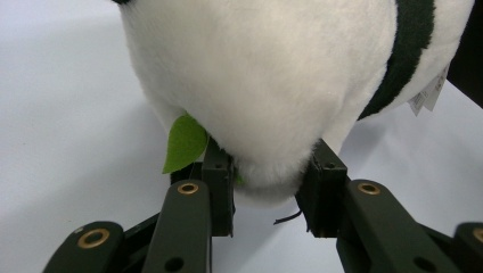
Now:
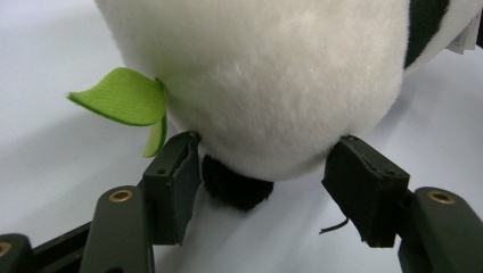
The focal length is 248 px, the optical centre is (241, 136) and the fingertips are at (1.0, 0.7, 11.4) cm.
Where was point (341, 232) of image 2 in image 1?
[291, 223]
